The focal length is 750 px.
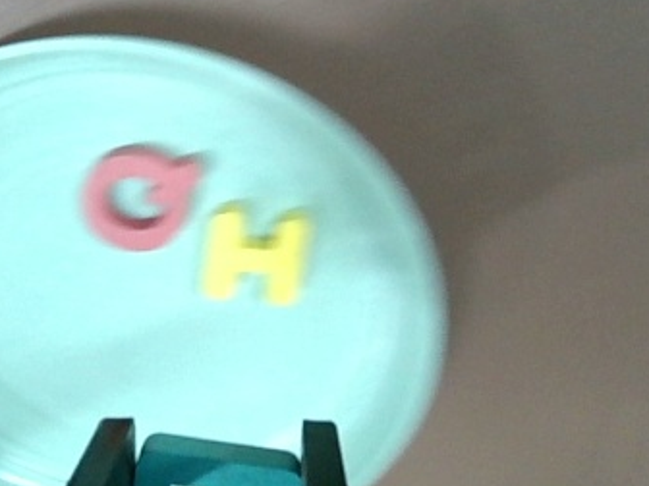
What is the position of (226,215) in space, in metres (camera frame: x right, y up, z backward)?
(-0.030, 0.009, -0.230)

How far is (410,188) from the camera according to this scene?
24.2 centimetres

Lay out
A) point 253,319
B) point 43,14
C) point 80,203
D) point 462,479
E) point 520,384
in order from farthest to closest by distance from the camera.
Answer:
point 462,479, point 520,384, point 253,319, point 80,203, point 43,14

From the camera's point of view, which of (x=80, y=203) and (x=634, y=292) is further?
(x=634, y=292)

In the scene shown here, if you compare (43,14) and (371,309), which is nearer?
(43,14)

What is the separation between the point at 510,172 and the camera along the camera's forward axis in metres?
0.243

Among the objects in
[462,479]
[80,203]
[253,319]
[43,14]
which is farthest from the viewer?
[462,479]

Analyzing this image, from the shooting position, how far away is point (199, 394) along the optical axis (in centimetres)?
27.2

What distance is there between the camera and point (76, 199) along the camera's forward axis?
231mm

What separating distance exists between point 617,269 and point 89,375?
188mm

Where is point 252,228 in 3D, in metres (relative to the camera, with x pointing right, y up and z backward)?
(-0.023, 0.005, -0.237)

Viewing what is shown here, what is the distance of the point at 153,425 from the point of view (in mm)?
277

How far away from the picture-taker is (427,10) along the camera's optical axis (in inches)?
8.47

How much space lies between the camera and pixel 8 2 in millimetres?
204

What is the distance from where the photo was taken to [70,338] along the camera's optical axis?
0.257 metres

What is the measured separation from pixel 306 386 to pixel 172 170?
3.77 inches

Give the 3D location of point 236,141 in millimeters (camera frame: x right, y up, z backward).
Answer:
(-27, 31, -224)

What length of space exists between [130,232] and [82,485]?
110 millimetres

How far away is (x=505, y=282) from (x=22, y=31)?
0.577 feet

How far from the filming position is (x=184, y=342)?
26.1cm

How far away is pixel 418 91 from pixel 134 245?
0.099 metres

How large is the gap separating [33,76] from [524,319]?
0.598ft

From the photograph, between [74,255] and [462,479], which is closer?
[74,255]
